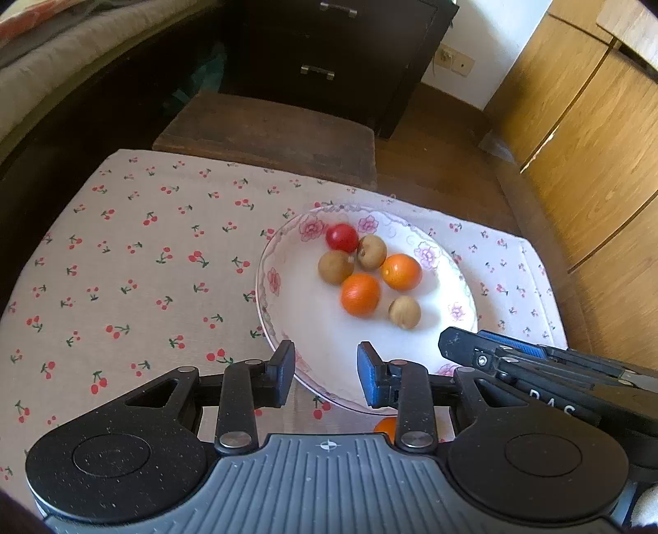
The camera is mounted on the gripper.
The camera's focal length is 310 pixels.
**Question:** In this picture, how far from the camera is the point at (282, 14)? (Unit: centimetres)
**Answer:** 56

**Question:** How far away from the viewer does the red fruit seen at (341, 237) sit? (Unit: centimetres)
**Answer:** 26

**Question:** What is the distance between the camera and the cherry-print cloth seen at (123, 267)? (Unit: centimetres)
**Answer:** 22

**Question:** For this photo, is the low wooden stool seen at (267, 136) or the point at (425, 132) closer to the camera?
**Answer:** low wooden stool seen at (267, 136)

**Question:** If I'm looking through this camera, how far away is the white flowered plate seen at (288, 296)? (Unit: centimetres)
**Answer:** 23

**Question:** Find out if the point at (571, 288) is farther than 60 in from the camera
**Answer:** nope

